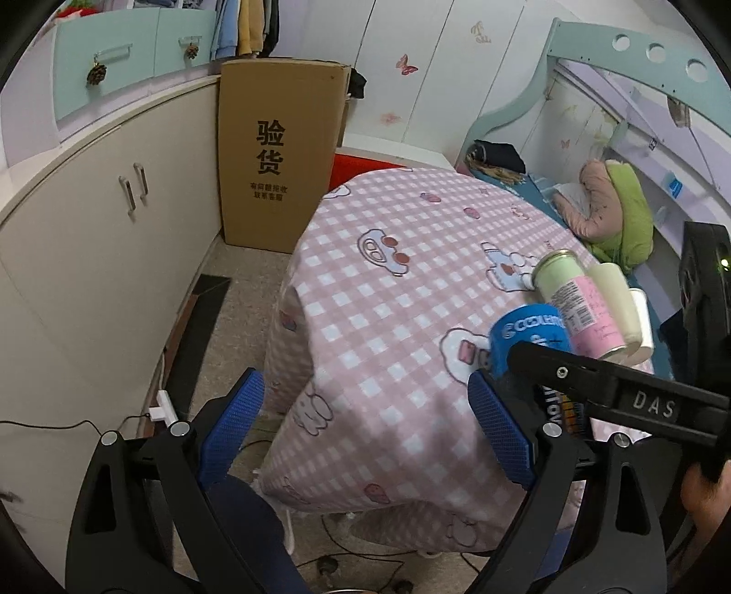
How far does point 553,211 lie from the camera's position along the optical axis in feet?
4.42

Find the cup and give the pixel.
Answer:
[530, 338]

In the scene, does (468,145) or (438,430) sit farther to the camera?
(468,145)

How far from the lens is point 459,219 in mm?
356

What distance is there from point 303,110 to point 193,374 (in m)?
0.94

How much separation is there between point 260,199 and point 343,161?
17.98 inches

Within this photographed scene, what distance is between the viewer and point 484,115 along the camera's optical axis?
1.34 meters

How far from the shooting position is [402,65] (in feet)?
3.77

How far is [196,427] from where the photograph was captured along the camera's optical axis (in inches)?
2.71

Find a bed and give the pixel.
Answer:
(607, 214)

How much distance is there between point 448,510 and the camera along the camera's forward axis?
13.3 centimetres

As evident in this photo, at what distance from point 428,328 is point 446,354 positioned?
2.6cm

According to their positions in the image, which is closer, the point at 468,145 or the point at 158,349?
the point at 158,349

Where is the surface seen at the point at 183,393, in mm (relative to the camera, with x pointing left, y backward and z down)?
(585, -723, 318)

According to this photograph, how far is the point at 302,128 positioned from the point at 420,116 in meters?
0.91

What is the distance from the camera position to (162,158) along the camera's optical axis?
54.1cm

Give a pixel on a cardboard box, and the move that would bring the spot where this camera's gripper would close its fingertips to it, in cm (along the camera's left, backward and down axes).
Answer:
(278, 155), offset (31.2, -76.0, -53.5)

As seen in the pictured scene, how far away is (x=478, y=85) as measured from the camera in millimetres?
1204

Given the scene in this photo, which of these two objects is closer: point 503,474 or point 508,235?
point 503,474

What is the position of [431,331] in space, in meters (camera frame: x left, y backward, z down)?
(-0.052, -0.218, 0.030)
